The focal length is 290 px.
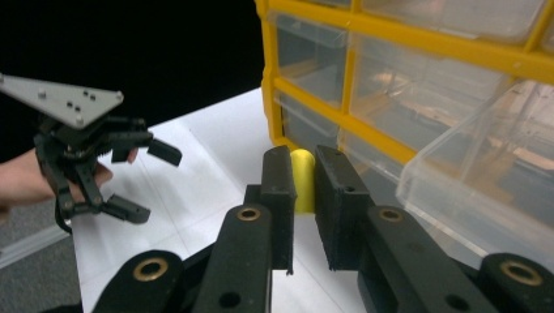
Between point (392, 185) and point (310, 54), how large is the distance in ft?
0.519

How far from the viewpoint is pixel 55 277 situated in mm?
999

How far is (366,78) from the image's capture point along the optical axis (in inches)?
9.74

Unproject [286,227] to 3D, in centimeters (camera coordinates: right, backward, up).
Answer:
(0.3, -7.8, -2.0)

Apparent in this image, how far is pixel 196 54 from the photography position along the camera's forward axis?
1.009 metres

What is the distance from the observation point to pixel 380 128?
258mm

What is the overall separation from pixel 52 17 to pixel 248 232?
97.2cm

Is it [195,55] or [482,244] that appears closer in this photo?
[482,244]

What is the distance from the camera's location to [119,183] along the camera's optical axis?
15.93 inches

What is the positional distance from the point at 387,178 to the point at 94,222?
0.350 metres

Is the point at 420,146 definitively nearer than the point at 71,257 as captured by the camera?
Yes

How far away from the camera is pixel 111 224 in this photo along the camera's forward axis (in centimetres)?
34.9

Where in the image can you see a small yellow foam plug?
[301,187]

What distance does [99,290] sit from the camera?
288mm

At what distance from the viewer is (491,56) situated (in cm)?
15.6

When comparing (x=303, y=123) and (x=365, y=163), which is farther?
(x=303, y=123)

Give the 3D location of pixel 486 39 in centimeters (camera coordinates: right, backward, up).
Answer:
(12.0, -16.1, 6.7)

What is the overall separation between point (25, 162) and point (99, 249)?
0.120 metres
